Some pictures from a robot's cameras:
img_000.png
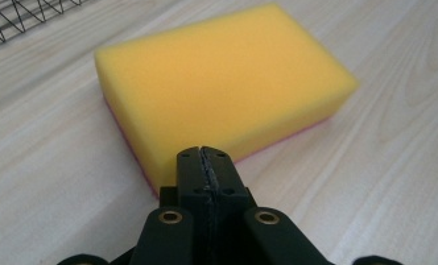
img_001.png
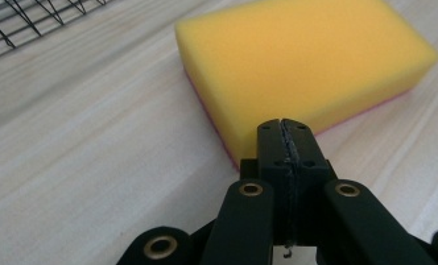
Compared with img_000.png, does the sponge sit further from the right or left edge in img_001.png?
Left
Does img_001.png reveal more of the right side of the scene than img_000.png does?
No
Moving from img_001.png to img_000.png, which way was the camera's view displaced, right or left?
Right
